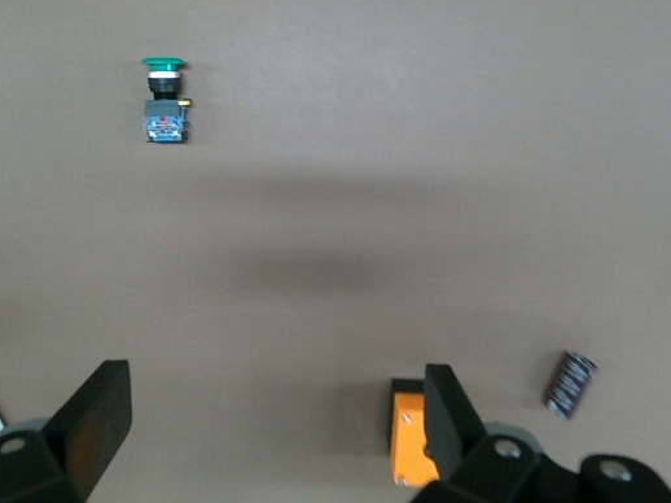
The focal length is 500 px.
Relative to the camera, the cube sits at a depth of 48 cm.
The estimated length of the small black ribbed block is 7 cm.
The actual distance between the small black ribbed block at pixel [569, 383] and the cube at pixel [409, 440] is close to 18 cm.
